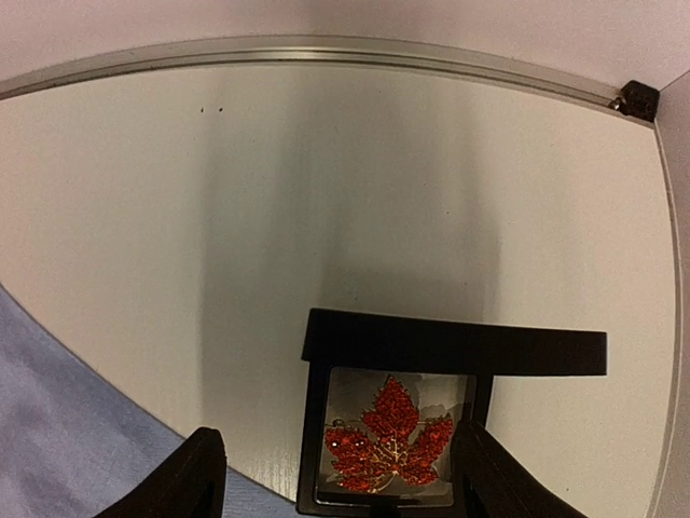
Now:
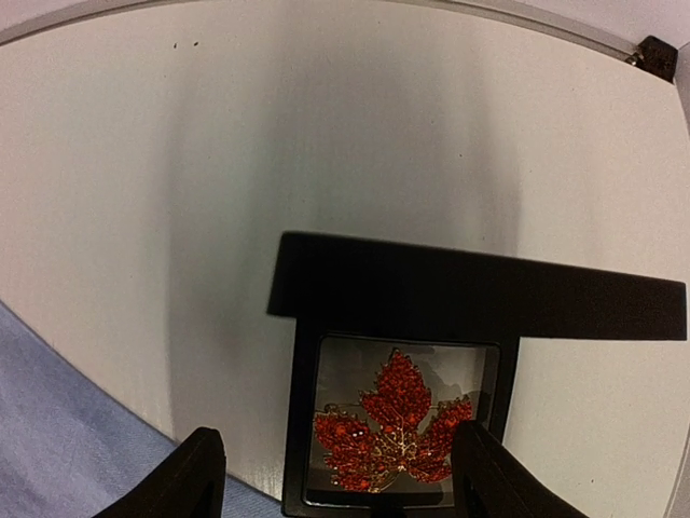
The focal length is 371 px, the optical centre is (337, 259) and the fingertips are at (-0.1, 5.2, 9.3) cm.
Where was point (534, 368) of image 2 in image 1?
[507, 392]
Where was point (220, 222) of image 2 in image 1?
[245, 271]
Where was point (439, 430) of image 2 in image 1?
[425, 441]
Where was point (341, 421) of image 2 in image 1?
[346, 434]
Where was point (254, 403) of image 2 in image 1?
[274, 419]
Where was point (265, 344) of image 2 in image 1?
[283, 372]
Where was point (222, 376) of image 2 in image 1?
[247, 396]
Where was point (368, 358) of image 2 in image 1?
[367, 384]
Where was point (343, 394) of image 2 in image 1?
[347, 412]
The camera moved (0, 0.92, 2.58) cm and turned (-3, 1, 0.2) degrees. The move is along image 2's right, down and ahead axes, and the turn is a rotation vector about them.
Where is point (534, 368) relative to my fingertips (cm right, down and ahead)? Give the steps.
Match in image 1: (507, 392)
Lens distortion: noticeable, but triangulation still works here
Without the rotation = (507, 392) rotated by (3, -1, -0.2) degrees = (497, 369)
Disparity in x = 497 − 534 = -37 px
Pixels from centre = 497 − 337 = 160 px
Depth = (focal length × move right − pixels from centre × move ahead) ÷ disparity = (371 × 0 − 160 × 2.58) ÷ (-37) = (0 − 412.8) ÷ (-37) = -412.8 ÷ (-37) = 11.2 cm
Right of the camera ≈ 6.8 cm
Down from the camera ≈ 3.7 cm
From the fingertips = (right, down, depth) − fingertips = (6.8, 3.7, 11.2) − (-0.1, 5.2, 9.3) = (6.9, -1.5, 1.9) cm
Between the fingers? no
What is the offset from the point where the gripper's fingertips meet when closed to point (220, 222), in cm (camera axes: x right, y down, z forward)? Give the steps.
Match in image 1: (245, 271)
Lens distortion: small
Without the rotation = (245, 271) rotated by (3, -1, -0.2) degrees = (238, 252)
Disparity in y = 252 − 222 = 30 px
Pixels from centre = 252 − 259 = -7 px
Depth = (focal length × move down − pixels from centre × move ahead) ÷ disparity = (371 × 0.92 − (-7) × 2.58) ÷ 30 = (341.32 − (-18.06)) ÷ 30 = 359.38 ÷ 30 = 12.0 cm
Right of the camera = (x − centre x) × depth ÷ focal length = (220 − 337) × 12.0 ÷ 371 = -3.8 cm
Down from the camera = (y − centre y) × depth ÷ focal length = (222 − 259) × 12.0 ÷ 371 = -1.2 cm
From the fingertips = (right, down, depth) − fingertips = (-3.8, -1.2, 12.0) − (-0.1, 5.2, 9.3) = (-3.7, -6.4, 2.7) cm
Between the fingers? no
